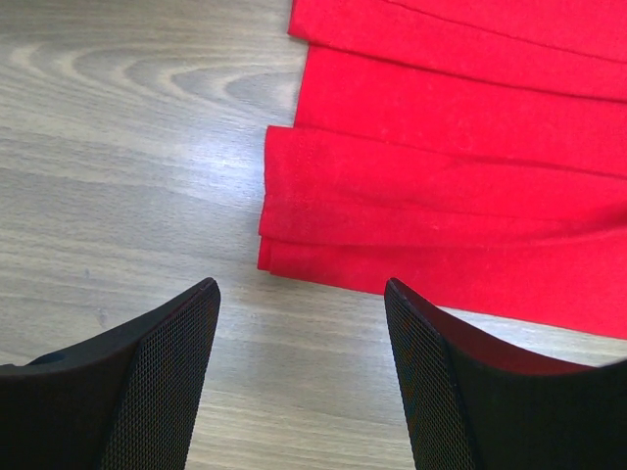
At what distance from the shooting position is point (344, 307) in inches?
8.23

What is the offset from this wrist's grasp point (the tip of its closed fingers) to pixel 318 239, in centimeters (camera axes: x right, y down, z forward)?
(0.8, -1.9, 5.0)

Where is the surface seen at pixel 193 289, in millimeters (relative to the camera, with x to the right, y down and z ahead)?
(-42, 17, 131)

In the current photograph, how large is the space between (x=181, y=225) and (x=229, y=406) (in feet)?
0.340

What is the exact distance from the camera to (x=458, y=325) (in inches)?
3.79

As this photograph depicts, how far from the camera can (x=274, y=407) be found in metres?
0.213

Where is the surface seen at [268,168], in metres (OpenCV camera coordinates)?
(-0.024, -0.036, 0.194)

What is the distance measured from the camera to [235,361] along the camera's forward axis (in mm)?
210

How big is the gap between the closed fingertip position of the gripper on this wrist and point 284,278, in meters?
0.059

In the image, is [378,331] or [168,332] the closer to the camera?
[168,332]

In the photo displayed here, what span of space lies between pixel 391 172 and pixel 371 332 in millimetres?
87

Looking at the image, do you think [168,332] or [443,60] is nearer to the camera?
[168,332]

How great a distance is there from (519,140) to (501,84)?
0.101 feet

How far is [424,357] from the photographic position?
3.82 inches

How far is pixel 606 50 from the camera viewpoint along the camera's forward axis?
19.8 cm

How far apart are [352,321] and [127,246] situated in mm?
127

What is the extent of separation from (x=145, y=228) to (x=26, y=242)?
6.3 centimetres

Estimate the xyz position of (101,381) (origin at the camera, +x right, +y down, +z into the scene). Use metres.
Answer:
(-0.039, 0.026, 0.069)

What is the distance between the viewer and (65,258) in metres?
0.202

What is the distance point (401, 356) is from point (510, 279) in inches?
4.52

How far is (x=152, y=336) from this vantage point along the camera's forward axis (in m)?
0.091

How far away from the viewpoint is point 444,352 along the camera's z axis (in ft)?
0.271

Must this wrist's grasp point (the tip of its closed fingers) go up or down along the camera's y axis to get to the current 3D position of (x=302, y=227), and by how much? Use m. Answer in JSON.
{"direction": "up", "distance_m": 0.025}

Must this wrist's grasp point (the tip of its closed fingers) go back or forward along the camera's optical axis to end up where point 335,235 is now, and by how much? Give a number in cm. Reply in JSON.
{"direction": "forward", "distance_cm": 5.1}
